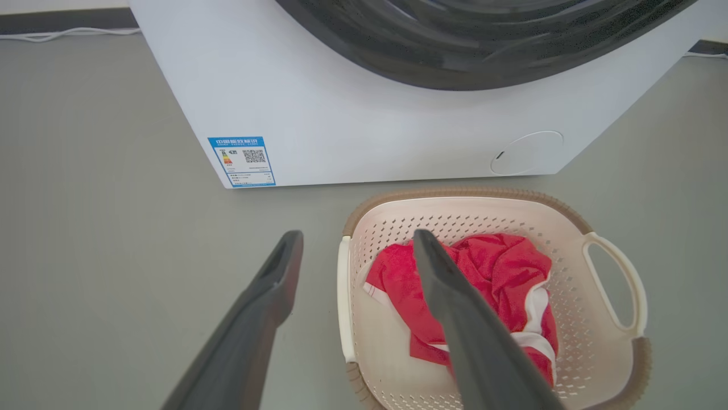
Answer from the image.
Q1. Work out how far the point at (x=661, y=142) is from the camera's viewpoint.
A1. 0.607 m

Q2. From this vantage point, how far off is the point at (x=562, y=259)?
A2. 0.333 m

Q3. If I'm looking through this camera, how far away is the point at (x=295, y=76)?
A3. 0.287 m

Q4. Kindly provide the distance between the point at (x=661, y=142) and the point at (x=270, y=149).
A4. 0.851 m

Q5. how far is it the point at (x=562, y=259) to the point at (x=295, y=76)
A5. 0.376 m

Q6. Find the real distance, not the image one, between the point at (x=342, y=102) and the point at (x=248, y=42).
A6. 0.112 m

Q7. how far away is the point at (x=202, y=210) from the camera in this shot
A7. 0.445 m

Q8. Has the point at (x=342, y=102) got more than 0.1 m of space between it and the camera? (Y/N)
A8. Y

